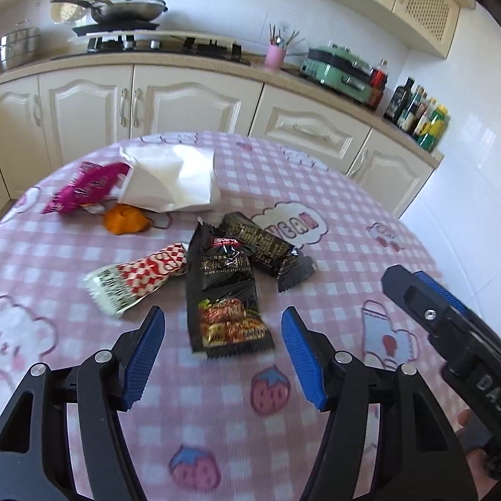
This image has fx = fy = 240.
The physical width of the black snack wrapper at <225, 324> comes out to 47 millimetres.
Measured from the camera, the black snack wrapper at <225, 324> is 139 millimetres away.
